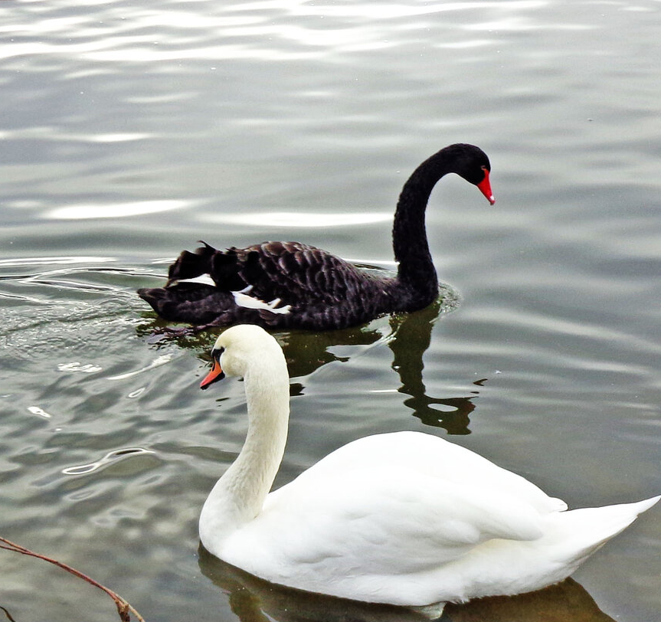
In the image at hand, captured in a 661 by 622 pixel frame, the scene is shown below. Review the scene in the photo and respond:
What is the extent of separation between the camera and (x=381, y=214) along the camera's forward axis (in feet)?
28.4

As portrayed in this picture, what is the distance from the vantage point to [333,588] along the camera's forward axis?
473 cm

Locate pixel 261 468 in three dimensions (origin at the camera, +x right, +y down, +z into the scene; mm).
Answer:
(-285, 652, 5019)

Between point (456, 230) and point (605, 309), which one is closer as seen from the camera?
point (605, 309)

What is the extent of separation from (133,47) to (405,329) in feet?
20.4

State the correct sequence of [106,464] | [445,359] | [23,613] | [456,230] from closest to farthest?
[23,613] → [106,464] → [445,359] → [456,230]

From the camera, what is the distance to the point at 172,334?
712 cm

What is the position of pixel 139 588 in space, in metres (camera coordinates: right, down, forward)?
(-0.76, 1.10, 4.84)

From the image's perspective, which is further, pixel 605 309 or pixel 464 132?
pixel 464 132

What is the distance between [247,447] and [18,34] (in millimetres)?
8972

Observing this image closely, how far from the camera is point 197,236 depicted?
325 inches

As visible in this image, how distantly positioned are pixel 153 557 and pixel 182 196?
428 cm

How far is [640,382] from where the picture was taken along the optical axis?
6354mm

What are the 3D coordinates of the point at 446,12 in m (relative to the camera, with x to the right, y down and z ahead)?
(1.30, -3.33, 13.29)

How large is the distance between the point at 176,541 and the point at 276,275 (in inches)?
93.6

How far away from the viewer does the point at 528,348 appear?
6.78m

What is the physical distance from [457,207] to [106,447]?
4049 mm

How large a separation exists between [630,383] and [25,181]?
4976 mm

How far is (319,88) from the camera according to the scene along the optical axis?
11.1 meters

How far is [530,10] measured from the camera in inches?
519

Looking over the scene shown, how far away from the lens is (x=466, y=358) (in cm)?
683

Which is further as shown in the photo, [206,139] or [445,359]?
[206,139]

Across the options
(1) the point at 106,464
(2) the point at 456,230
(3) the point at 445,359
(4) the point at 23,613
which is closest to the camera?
(4) the point at 23,613
